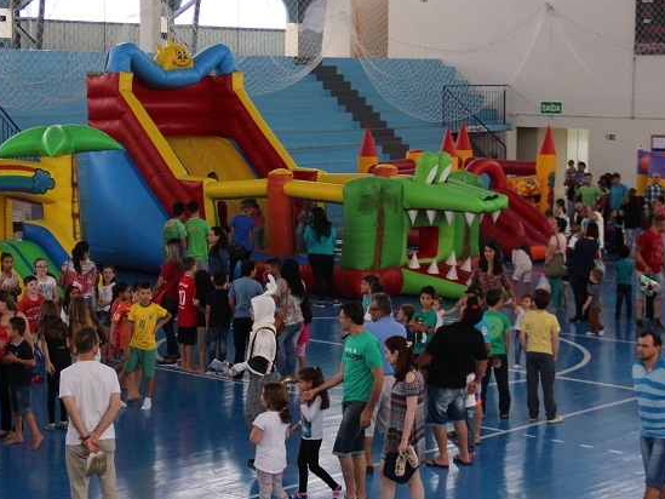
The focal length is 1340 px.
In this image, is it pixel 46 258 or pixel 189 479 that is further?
pixel 46 258

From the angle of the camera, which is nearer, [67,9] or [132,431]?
[132,431]

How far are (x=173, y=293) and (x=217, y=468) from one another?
3445 mm

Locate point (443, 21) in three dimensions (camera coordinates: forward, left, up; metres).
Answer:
(29.26, -2.44, 5.00)

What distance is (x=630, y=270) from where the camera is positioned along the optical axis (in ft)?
49.8

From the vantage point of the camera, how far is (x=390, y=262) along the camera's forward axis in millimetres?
16410

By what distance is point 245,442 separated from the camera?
34.0ft

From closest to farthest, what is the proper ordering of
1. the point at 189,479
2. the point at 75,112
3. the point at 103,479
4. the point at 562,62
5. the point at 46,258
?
the point at 103,479
the point at 189,479
the point at 46,258
the point at 75,112
the point at 562,62

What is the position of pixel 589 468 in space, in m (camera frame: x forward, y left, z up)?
(9.71, -1.85, -1.58)

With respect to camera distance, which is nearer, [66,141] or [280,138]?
[66,141]

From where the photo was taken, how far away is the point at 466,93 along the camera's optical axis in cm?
2849

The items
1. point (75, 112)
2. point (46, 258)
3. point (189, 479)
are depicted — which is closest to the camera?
point (189, 479)

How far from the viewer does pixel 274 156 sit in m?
19.5

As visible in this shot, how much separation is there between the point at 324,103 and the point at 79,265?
15.0 meters

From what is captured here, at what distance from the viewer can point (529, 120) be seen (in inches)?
1113

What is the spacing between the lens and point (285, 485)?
936cm

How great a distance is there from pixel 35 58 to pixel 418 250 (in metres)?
8.70

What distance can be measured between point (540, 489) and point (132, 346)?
12.2 feet

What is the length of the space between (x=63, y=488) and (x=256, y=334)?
5.57 ft

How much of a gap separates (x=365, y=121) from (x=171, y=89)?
27.3ft

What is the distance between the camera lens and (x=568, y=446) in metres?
10.3

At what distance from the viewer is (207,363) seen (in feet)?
42.4

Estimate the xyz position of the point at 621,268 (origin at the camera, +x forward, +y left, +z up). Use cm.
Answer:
(1517, -327, -21)
